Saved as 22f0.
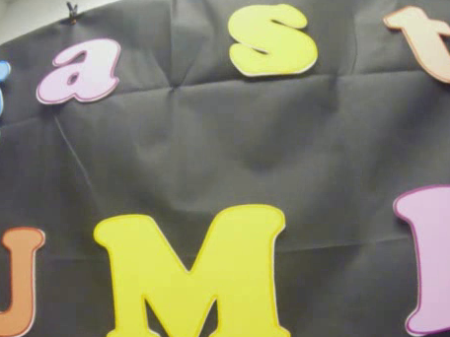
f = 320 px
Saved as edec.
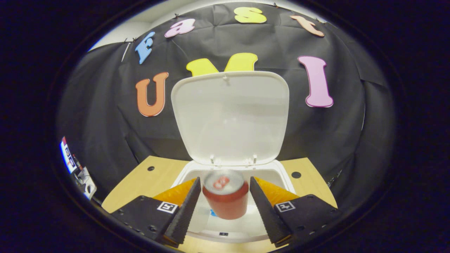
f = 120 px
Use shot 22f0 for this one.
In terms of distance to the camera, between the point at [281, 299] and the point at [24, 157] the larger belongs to the point at [24, 157].
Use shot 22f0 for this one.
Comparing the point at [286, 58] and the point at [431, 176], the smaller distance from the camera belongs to the point at [431, 176].
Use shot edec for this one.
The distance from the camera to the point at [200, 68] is 469 millimeters.
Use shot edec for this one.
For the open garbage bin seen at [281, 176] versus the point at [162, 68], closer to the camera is the open garbage bin seen at [281, 176].
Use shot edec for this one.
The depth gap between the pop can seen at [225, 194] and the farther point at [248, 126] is 86 millimeters.
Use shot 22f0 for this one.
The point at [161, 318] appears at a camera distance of 494 millimeters.
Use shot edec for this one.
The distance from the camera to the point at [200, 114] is 185 millimeters.
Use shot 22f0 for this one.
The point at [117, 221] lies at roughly 561 millimeters from the camera.
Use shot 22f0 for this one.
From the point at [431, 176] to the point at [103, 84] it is 720 millimeters.
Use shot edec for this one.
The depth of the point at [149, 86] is 547 millimeters.
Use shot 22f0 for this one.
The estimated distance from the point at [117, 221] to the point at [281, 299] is 344 millimeters.
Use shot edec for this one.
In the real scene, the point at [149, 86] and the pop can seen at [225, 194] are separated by 777 millimeters, point to point.
